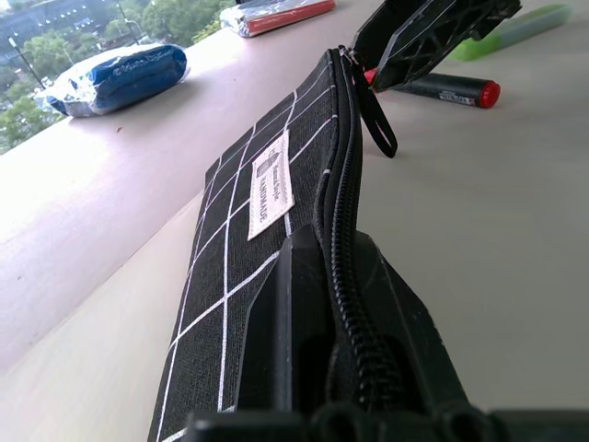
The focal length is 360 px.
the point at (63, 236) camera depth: 267 mm.
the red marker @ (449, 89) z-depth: 256 mm.
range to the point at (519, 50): 301 mm.
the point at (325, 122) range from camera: 142 mm.
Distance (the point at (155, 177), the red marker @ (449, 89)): 236 mm.
